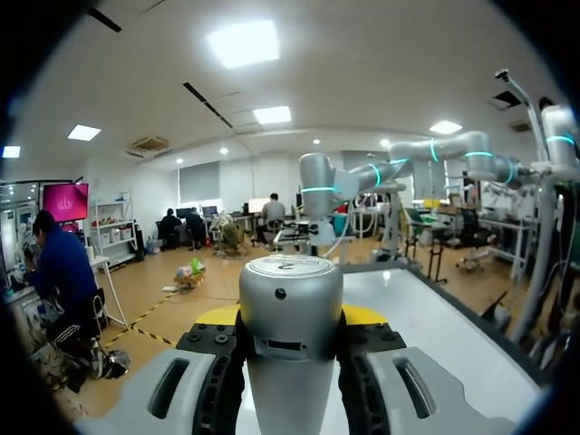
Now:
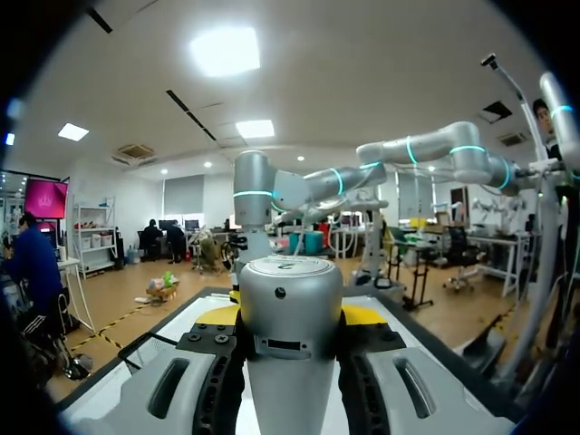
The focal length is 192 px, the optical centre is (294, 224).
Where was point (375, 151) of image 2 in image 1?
[403, 150]
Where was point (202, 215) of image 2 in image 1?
[220, 200]
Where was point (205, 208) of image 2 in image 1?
[222, 194]
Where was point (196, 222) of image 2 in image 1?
[214, 208]
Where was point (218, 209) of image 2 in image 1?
[236, 194]
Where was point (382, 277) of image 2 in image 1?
[401, 256]
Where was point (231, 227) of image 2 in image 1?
[250, 210]
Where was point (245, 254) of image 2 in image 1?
[316, 237]
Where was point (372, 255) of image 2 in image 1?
[392, 235]
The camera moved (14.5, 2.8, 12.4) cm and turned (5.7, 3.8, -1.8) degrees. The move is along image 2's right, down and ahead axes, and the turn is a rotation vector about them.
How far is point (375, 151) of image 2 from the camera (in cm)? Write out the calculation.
In image 1: (403, 150)
Lens distortion: too large to triangulate
Estimated depth ≈ 61.9 cm
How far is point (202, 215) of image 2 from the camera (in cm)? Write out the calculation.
In image 1: (220, 200)
Lens distortion: too large to triangulate
Estimated depth ≈ 488.1 cm
